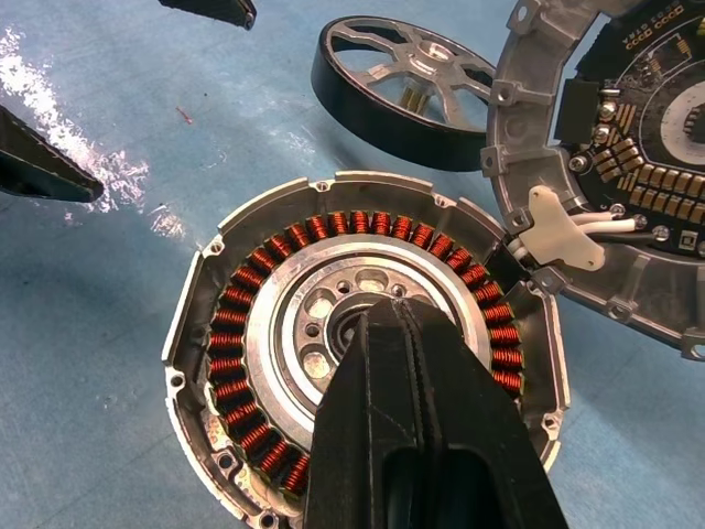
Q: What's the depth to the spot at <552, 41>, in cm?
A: 9.9
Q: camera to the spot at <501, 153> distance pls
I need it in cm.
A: 11.4
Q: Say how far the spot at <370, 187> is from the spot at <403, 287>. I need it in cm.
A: 3.2
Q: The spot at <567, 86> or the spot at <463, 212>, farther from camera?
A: spot at <463, 212>
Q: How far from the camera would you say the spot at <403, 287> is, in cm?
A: 11.4
